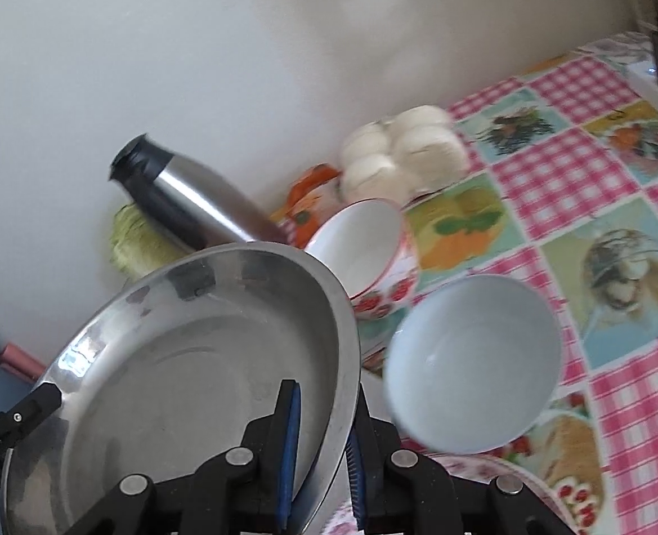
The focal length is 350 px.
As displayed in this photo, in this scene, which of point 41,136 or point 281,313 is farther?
point 41,136

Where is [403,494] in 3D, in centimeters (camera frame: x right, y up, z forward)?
(1.8, -5.2, 6.7)

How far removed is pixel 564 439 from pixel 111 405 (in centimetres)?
29.3

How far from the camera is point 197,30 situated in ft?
1.349

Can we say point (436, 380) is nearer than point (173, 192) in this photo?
Yes

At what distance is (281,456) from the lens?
78 mm

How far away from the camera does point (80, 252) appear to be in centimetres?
71.7

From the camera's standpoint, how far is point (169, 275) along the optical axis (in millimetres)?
211

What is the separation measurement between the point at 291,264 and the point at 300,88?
42.4cm

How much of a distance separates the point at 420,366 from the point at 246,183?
49.4cm

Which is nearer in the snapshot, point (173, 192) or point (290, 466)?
point (290, 466)

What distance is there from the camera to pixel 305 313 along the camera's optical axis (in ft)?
0.537

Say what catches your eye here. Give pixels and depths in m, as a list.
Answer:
- empty pale-blue round bowl (473, 361): 0.212 m
- empty strawberry-patterned bowl (366, 252): 0.356 m

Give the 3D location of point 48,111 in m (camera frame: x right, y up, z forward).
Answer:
(-0.538, 0.325, 0.456)

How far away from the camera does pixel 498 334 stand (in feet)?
0.678

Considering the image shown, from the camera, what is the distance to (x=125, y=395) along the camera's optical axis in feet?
0.595

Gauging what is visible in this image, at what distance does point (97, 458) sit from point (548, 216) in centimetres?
38.7

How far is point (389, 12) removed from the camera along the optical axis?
0.402m
